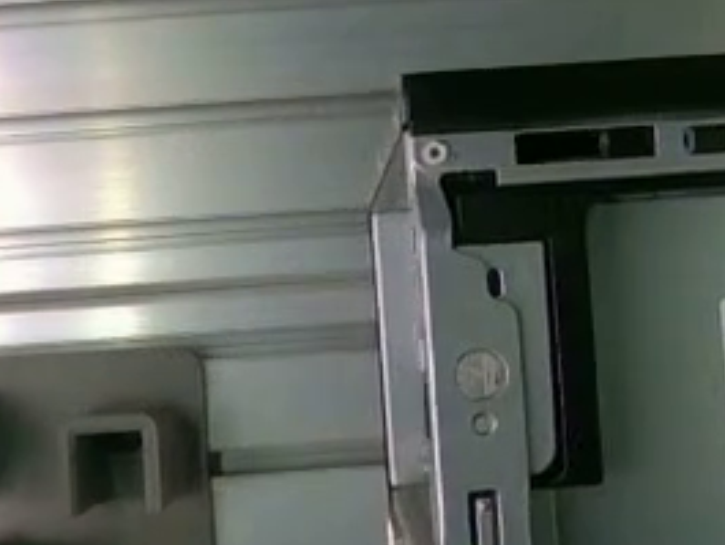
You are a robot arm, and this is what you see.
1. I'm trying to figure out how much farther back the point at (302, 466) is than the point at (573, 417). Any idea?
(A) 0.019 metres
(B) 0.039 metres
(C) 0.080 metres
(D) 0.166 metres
(D) 0.166 metres
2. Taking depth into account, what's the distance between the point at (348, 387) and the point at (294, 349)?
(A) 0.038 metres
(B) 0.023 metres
(B) 0.023 metres
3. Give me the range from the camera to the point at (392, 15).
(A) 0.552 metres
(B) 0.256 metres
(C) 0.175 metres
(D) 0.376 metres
(D) 0.376 metres
